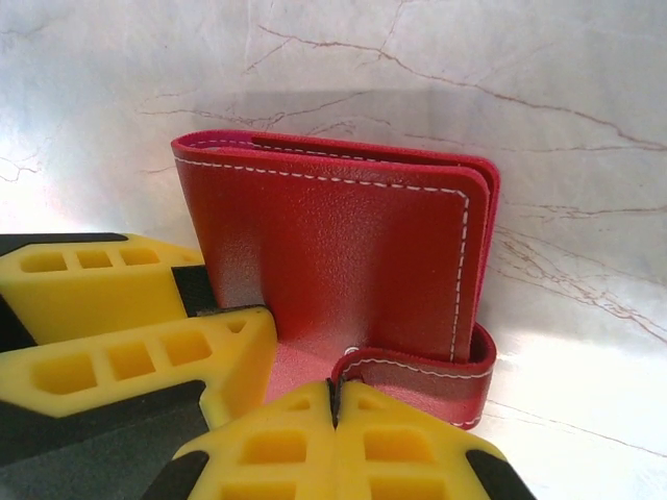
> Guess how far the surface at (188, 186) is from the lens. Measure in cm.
10.2 cm.
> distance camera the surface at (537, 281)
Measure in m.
0.089 m.
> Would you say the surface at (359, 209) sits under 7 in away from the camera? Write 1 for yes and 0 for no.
1
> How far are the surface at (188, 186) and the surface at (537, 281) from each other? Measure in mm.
84 mm.
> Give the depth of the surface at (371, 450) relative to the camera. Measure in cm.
7.1 cm.
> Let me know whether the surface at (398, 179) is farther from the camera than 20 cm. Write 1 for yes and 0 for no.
0
